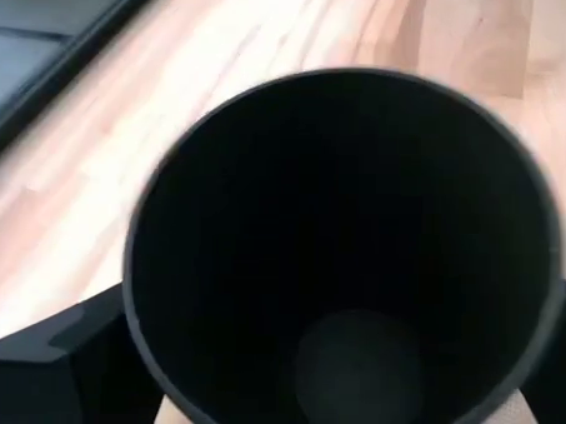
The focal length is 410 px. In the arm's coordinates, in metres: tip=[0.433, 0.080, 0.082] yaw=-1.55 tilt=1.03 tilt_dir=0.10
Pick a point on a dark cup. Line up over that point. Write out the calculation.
Dark cup: pixel (344, 273)
Spot straight below the gripper: (351, 358)
Offset right in the picture: about 0.000 m
Offset up in the picture: about 0.023 m
Picture right, in the arm's axes = (cos(yaw), sin(yaw)) = (cos(-1.55), sin(-1.55)) = (0.021, -1.000)
Picture up, in the arm's axes = (-sin(yaw), cos(yaw)) = (1.000, 0.021)
Move = offset right * picture right + offset up * picture up = 0.000 * (0.021, -1.000) + 0.023 * (1.000, 0.021) = (0.023, 0.000) m
Goal = tip + move = (0.433, 0.080) + (0.023, 0.000) = (0.456, 0.080) m
Distance to move = sqrt(0.023^2 + 0.000^2) = 0.023 m
Lined up to begin with (within 0.02 m)? 0.023 >= 0.02, so no
